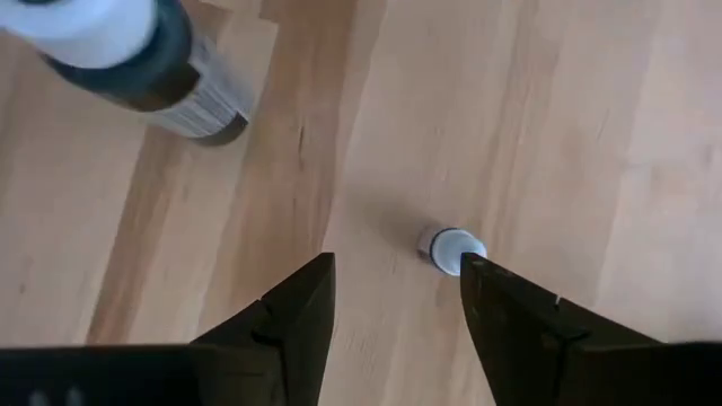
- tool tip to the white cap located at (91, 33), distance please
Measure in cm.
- Approximately 9.2cm.
